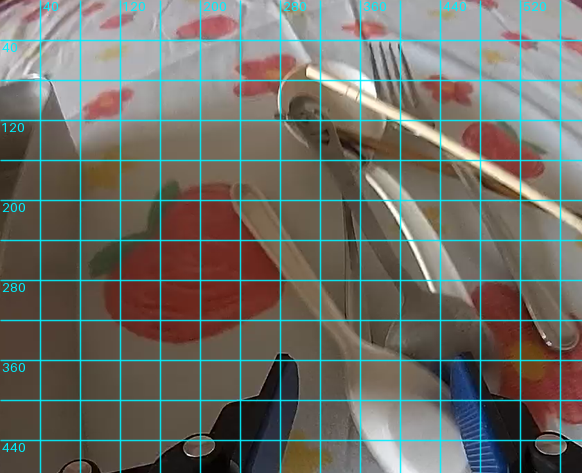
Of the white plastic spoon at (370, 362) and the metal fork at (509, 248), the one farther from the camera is the metal fork.
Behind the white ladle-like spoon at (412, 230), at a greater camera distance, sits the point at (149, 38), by 154 mm.
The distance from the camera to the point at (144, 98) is 246 mm.
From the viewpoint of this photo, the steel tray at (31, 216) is 132 mm away.
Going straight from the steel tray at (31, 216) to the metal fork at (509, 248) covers 192 mm.
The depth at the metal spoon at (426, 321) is 129 mm.
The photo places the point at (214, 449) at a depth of 77 mm.
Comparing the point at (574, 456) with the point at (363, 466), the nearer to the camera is the point at (574, 456).
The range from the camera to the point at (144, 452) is 124 mm.
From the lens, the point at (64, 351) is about 136 mm away.
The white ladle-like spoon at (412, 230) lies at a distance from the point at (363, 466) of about 83 mm.
